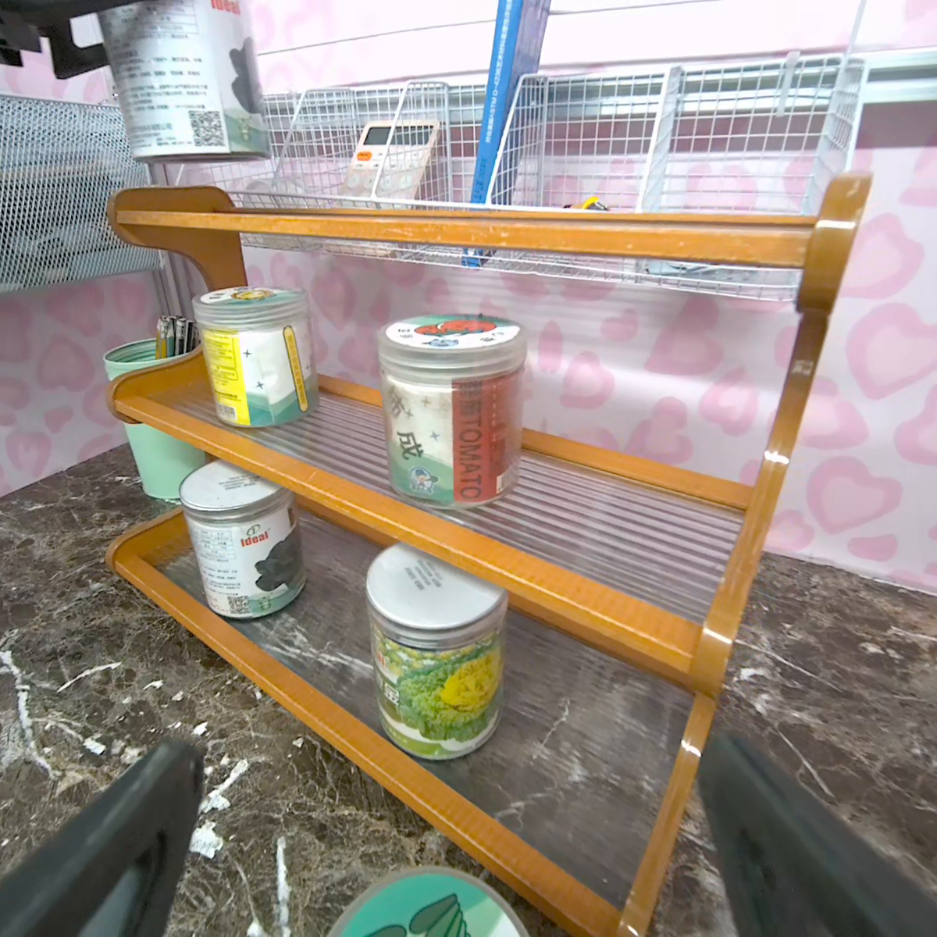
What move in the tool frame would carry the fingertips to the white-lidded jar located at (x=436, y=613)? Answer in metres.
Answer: 0.006 m left; 0.106 m down; 0.162 m forward
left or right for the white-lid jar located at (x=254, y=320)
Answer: left
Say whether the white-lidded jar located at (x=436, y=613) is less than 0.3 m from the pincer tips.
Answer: yes
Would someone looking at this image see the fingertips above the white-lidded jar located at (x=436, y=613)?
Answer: no
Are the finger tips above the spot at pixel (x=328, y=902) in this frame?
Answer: yes
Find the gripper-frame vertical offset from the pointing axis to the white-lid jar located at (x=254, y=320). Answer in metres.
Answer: 0.010 m up
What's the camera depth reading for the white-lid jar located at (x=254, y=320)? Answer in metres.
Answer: 0.377 m
